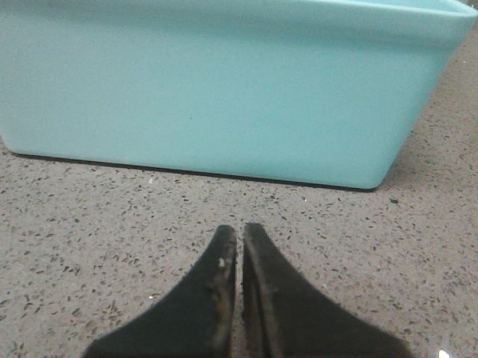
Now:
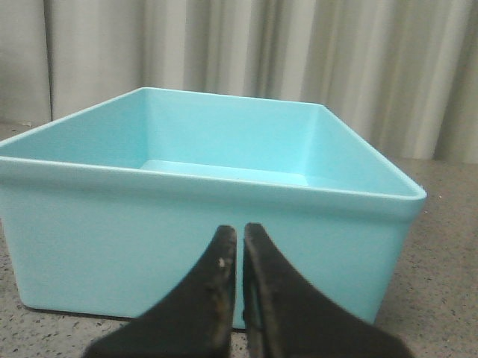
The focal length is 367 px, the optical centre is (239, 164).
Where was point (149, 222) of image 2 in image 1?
[135, 50]
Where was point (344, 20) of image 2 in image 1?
out of view
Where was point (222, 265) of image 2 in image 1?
on the gripper
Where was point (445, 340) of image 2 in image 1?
[460, 191]
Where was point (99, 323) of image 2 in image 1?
[93, 169]
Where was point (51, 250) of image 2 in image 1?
[26, 86]
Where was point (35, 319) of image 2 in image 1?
[23, 164]
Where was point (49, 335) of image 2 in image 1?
[39, 178]
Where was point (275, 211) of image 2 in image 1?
[288, 34]
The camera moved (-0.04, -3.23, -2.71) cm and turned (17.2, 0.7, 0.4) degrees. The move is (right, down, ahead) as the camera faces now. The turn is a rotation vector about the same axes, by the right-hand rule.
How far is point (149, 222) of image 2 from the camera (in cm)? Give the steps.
In image 1: (135, 50)
Lens distortion: small
Corrected for the turn = (135, 50) rotated by (-17.2, -0.7, -0.4) degrees = (135, 164)
Shift in y = 164 - 222 = -58 px
Pixels from centre = 164 - 164 = 0 px
Depth = (focal length × move down - pixels from centre × move ahead) / shift = (367 × (-3.23) - 0 × (-2.71)) / (-58) = (-1185.41 - 0) / (-58) = -1185.41 / (-58) = 20.4 cm
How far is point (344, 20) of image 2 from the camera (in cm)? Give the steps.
In image 1: out of view, so can't triangulate
Depth by eye ≈ 63.3 cm
